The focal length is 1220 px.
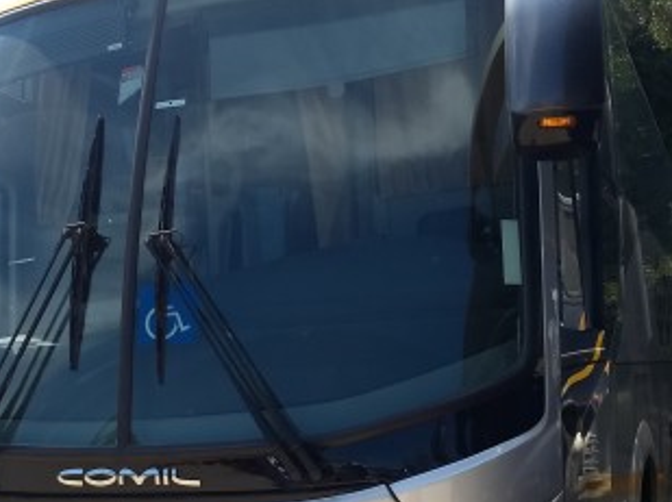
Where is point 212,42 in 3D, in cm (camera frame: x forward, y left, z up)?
(404, 41, 68)

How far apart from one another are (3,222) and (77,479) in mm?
1055

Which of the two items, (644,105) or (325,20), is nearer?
(325,20)

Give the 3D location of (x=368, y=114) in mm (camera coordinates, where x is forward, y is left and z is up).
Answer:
(3872, -98, 423)

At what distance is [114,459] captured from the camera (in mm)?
3553

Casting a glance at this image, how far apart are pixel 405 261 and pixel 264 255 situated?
429 mm

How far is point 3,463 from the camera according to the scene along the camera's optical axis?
371 cm

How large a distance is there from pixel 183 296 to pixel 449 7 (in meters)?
1.21

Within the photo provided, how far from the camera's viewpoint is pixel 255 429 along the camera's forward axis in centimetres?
344

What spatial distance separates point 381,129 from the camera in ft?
12.6

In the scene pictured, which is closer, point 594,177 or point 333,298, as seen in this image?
point 333,298

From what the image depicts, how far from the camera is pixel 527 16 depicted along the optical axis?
338 cm

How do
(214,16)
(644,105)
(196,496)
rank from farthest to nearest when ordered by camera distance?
(644,105)
(214,16)
(196,496)

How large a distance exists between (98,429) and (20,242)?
0.81 meters

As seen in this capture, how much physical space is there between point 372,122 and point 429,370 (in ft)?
2.75

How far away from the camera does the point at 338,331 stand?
358 cm

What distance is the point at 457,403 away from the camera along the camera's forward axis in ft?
11.2

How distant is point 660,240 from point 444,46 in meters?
4.04

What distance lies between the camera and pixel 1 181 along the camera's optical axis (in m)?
4.25

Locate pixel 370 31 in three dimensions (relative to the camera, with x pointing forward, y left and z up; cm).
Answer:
(396, -11, 69)

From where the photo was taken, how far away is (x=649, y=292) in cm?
653

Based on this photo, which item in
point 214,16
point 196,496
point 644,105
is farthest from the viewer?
point 644,105

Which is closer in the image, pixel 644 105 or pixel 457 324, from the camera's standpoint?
pixel 457 324
